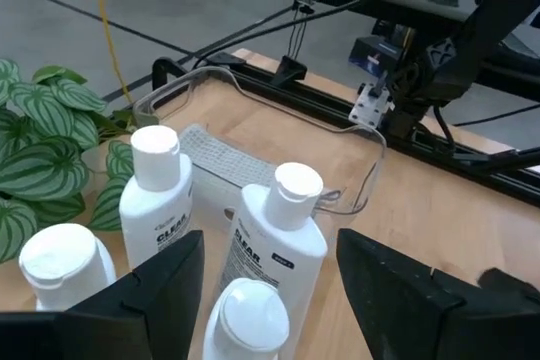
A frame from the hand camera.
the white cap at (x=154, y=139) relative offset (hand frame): left 0.057 m, then up 0.018 m, then forward 0.080 m
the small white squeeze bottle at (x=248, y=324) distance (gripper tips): 0.031 m
